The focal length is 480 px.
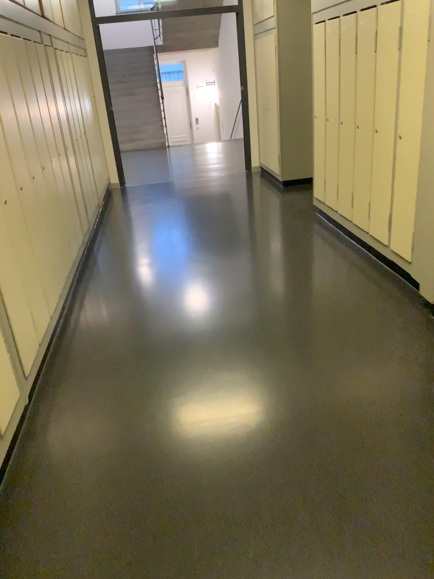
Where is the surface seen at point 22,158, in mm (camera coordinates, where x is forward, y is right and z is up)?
(2660, -1068, 689)

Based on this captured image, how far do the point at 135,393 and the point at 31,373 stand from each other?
517mm

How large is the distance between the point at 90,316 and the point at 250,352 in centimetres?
124

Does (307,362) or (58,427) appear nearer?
(58,427)

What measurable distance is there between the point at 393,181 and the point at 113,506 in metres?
2.63

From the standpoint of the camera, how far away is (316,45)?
4.23m

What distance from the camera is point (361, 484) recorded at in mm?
1812

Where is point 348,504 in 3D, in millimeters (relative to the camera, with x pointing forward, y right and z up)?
(1735, 476, -797)

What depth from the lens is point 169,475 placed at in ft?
6.36

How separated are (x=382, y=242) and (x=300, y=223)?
1.36 m

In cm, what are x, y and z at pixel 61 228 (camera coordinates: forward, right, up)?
(343, -110, 39)

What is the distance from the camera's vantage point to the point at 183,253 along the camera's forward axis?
14.1 ft

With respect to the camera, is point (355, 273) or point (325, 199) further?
point (325, 199)

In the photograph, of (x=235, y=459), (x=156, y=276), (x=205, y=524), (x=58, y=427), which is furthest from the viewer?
(x=156, y=276)

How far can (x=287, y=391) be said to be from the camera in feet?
7.80

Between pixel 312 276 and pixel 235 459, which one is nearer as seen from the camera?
pixel 235 459

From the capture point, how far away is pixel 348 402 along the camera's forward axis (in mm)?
2250

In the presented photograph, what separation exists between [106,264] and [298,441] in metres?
2.68

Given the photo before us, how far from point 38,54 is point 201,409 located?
109 inches

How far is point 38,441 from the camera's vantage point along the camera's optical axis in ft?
7.19

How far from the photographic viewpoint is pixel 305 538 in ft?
5.34

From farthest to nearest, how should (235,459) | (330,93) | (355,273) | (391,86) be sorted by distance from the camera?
(330,93) → (355,273) → (391,86) → (235,459)

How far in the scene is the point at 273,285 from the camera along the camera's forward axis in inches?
139
